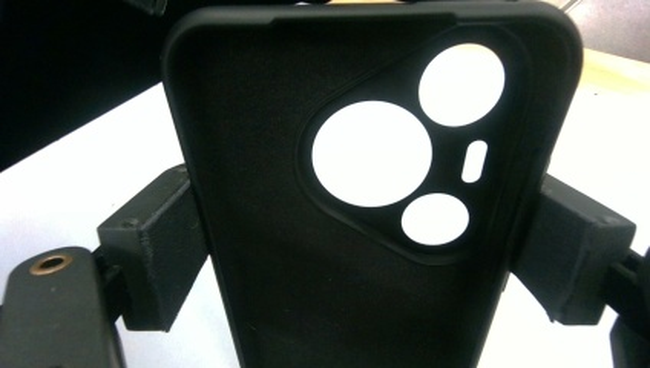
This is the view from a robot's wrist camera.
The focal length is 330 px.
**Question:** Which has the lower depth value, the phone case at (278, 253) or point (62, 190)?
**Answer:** The phone case at (278, 253) is the nearer one.

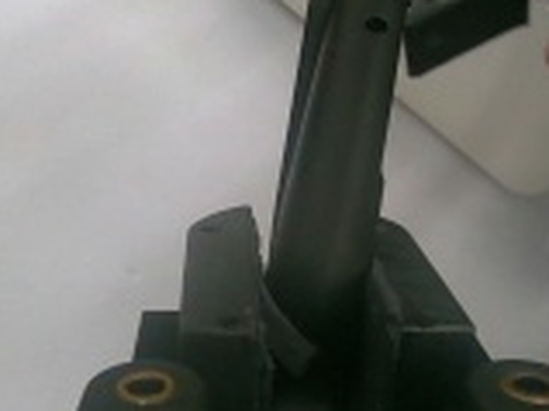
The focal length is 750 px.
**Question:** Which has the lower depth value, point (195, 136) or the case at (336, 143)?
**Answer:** The case at (336, 143) is the nearer one.

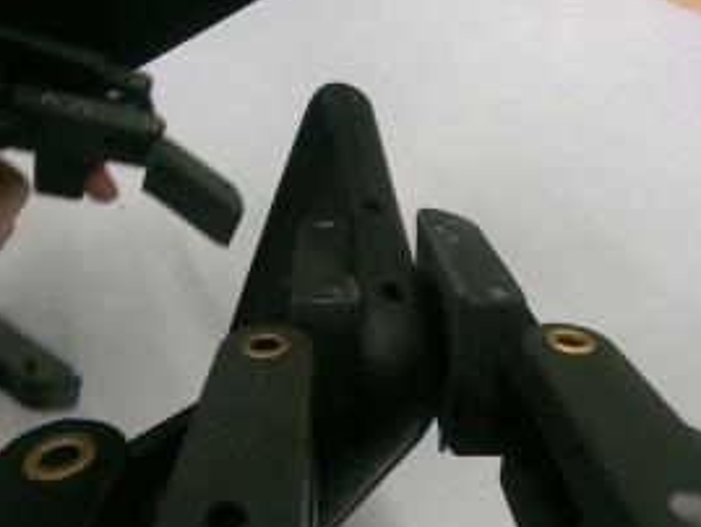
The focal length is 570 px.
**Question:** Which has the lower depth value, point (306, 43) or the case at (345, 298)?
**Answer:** The case at (345, 298) is the nearer one.

